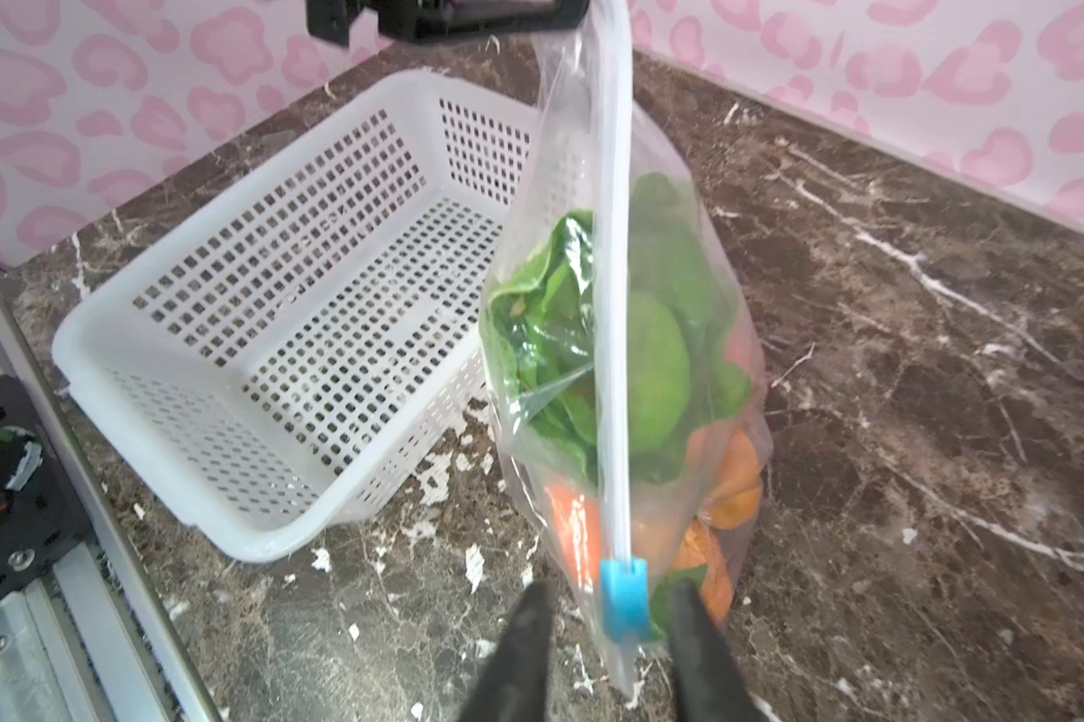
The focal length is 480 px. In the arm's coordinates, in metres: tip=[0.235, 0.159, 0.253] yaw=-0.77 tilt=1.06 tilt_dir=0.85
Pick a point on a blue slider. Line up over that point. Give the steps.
Blue slider: at (624, 597)
Spot straight below the gripper: (605, 615)
Error right in the image ≈ 0.004 m
Error up in the image ≈ 0.003 m
Image right, in the arm's axes = (cos(yaw), sin(yaw)) = (cos(-0.77), sin(-0.77)) = (0.718, -0.696)
Image up, in the arm's axes = (-sin(yaw), cos(yaw)) = (0.696, 0.718)
Move = error right · image right + error up · image up = 0.004 · (0.718, -0.696) + 0.003 · (0.696, 0.718) = (0.005, -0.001) m
Target = tip + move = (0.235, 0.159) + (0.005, -0.001) = (0.240, 0.158) m
Distance to move = √(0.005² + (-0.001)²) = 0.005 m
Lined up before the move (within 0.02 m)? 0.005 < 0.02, so yes
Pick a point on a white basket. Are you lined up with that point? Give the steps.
White basket: at (253, 549)
Spot straight below the gripper: (605, 615)
Error right in the image ≈ -0.183 m
Error up in the image ≈ 0.038 m
Image right, in the arm's axes = (cos(yaw), sin(yaw)) = (cos(-0.77), sin(-0.77)) = (0.718, -0.696)
Image up, in the arm's axes = (-sin(yaw), cos(yaw)) = (0.696, 0.718)
Move = error right · image right + error up · image up = -0.183 · (0.718, -0.696) + 0.038 · (0.696, 0.718) = (-0.105, 0.155) m
Target = tip + move = (0.235, 0.159) + (-0.105, 0.155) = (0.130, 0.314) m
Distance to move = √((-0.105)² + 0.155²) = 0.187 m
Lined up (within 0.02 m)? 0.187 ≥ 0.02, so no
